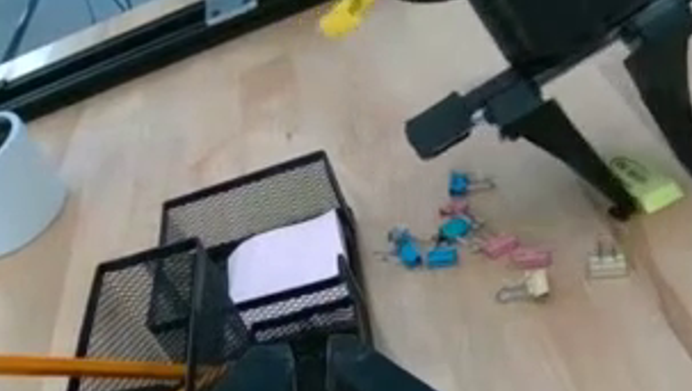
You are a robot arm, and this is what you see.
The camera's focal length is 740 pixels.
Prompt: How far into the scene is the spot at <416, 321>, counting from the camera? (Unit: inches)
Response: 15.1 inches

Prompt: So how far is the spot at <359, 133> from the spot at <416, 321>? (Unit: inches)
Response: 6.9 inches

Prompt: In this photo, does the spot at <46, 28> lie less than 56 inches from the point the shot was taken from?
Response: No

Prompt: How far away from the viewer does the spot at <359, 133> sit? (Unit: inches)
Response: 20.5 inches

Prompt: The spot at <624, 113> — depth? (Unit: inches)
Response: 17.8 inches

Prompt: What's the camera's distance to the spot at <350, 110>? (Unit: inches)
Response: 21.5 inches

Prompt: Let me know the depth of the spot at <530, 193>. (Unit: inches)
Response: 16.8 inches

